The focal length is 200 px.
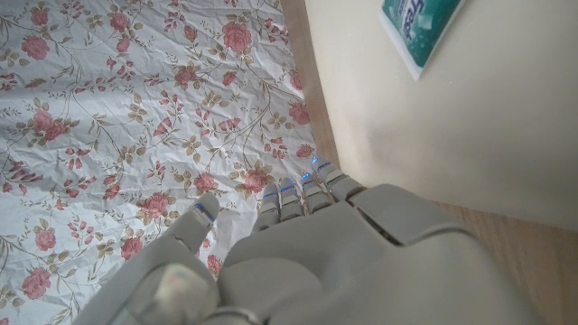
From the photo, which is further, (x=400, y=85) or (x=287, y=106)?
(x=287, y=106)

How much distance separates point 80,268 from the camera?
18.16 inches

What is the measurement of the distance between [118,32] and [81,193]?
412mm

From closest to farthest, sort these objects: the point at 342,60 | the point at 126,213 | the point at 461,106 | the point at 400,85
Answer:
the point at 461,106, the point at 400,85, the point at 342,60, the point at 126,213

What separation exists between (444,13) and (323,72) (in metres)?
0.225

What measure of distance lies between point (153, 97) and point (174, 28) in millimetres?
200

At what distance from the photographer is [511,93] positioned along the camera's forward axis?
90 millimetres

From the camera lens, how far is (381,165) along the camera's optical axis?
0.694 feet

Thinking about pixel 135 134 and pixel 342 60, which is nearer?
pixel 342 60

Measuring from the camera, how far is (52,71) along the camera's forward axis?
0.553 metres

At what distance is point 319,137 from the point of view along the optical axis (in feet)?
1.569

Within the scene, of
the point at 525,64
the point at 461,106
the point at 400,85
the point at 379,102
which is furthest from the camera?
the point at 379,102

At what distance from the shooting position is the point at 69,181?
487 millimetres

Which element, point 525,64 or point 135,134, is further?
point 135,134

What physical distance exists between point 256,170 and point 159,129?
0.896ft

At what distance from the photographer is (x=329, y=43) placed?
0.273 meters

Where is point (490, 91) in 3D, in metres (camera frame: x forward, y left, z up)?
(0.098, -0.100, 0.034)

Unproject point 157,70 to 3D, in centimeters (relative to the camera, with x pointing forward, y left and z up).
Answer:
(56.0, 35.2, 24.6)

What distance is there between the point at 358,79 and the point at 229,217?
393 millimetres

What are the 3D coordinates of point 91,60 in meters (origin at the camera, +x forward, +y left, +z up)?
(0.561, 0.535, 0.271)

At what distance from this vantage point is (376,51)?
0.178 m

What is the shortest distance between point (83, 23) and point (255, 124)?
550 millimetres

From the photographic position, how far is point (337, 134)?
31.6cm
